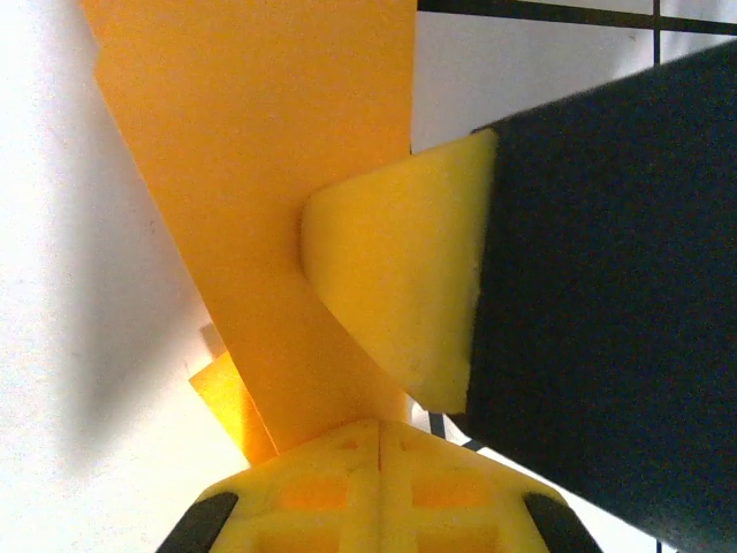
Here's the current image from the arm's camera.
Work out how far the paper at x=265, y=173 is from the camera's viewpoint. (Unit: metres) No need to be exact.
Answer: 0.07 metres
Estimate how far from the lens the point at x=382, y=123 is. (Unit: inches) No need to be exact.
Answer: 3 inches
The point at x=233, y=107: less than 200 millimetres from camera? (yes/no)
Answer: yes
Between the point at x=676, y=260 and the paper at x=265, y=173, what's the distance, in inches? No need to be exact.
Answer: 2 inches
